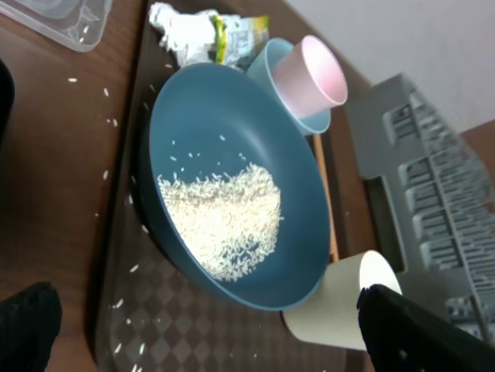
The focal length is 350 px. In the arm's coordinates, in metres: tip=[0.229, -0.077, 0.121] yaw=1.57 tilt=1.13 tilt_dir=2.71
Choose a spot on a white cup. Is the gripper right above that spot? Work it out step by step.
White cup: at (320, 322)
Spot straight below the gripper: (41, 332)
Error right in the picture ≈ 0.201 m
Error up in the picture ≈ 0.018 m
Picture right, in the arm's axes = (cos(yaw), sin(yaw)) = (cos(1.57), sin(1.57)) = (0.001, 1.000)
Picture up, in the arm's axes = (-sin(yaw), cos(yaw)) = (-1.000, 0.001)
Move = error right × picture right + error up × picture up = 0.201 × (0.001, 1.000) + 0.018 × (-1.000, 0.001) = (-0.018, 0.201) m
New position = tip + move = (0.229, -0.077) + (-0.018, 0.201) = (0.211, 0.124) m
Distance to move = √((-0.018)² + 0.201²) = 0.202 m
Lined up (within 0.02 m)? 0.202 ≥ 0.02, so no
